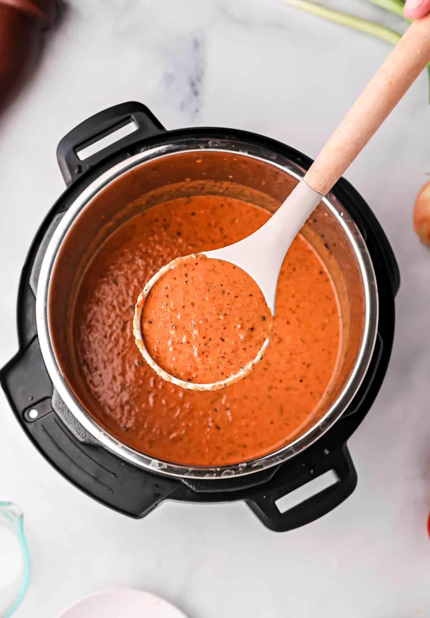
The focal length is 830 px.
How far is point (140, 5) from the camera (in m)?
0.68
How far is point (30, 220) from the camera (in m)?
0.67
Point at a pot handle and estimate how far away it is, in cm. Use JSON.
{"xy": [311, 503], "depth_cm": 59.1}
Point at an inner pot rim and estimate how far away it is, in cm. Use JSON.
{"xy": [204, 469], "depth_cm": 57.2}
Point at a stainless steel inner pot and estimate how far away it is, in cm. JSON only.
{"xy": [207, 179], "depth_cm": 64.0}
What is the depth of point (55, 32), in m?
0.68
